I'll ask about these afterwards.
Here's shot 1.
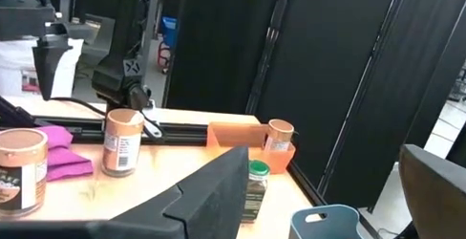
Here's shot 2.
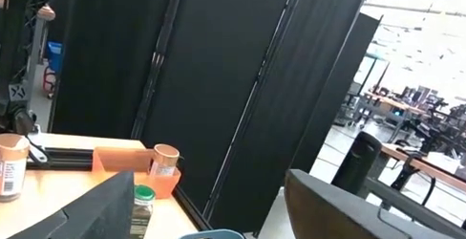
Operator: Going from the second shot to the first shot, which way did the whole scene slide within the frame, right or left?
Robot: right
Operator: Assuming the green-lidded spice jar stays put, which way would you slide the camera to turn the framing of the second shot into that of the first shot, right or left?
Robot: left
